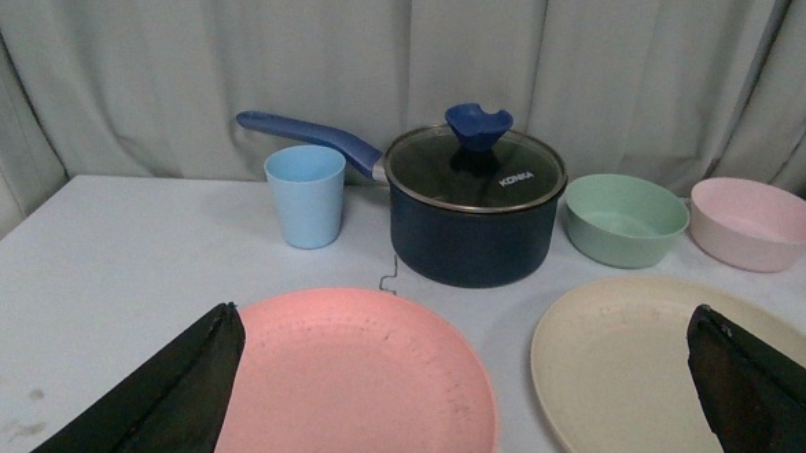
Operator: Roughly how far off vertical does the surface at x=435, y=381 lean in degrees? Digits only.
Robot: 60
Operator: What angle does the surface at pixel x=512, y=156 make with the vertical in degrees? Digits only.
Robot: 88
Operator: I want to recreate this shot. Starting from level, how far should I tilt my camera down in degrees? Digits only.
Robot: 36
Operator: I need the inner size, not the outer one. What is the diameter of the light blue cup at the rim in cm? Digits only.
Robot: 7
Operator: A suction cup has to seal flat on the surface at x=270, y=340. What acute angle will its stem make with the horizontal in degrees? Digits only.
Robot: 57
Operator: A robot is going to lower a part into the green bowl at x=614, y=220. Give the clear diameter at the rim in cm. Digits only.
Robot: 11
